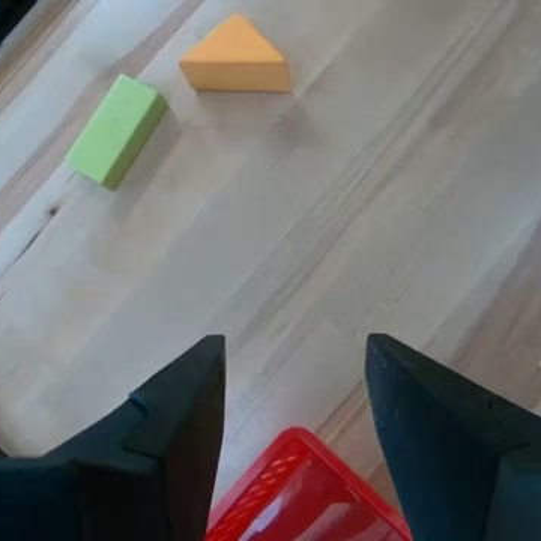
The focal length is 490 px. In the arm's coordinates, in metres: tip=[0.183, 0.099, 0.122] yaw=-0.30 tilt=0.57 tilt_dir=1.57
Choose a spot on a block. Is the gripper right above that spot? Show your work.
Block: at (125, 119)
Spot straight below the gripper: (331, 367)
Error right in the image ≈ -0.111 m
Error up in the image ≈ 0.138 m
Image right, in the arm's axes = (cos(yaw), sin(yaw)) = (cos(-0.30), sin(-0.30)) = (0.955, -0.296)
Image up, in the arm's axes = (-sin(yaw), cos(yaw)) = (0.296, 0.955)
Move = error right · image right + error up · image up = -0.111 · (0.955, -0.296) + 0.138 · (0.296, 0.955) = (-0.065, 0.165) m
Target = tip + move = (0.183, 0.099) + (-0.065, 0.165) = (0.118, 0.264) m
Distance to move = √((-0.065)² + 0.165²) = 0.177 m
Lined up (within 0.02 m)? 0.177 ≥ 0.02, so no
